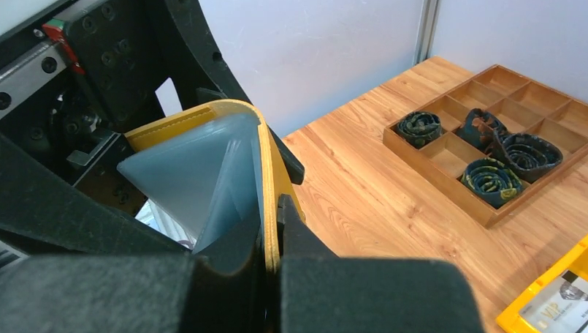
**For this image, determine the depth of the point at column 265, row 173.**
11.2 centimeters

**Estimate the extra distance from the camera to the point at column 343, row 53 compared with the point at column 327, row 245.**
17.9 centimeters

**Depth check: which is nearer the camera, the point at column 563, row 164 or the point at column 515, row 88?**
the point at column 563, row 164

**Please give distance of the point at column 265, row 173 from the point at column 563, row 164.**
63.0 centimeters

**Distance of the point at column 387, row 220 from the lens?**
56.8 centimeters

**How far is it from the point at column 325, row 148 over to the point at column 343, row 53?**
23.1 centimeters

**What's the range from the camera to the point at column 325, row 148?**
70.1 centimeters

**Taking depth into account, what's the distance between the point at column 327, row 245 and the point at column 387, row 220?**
11.8 centimeters

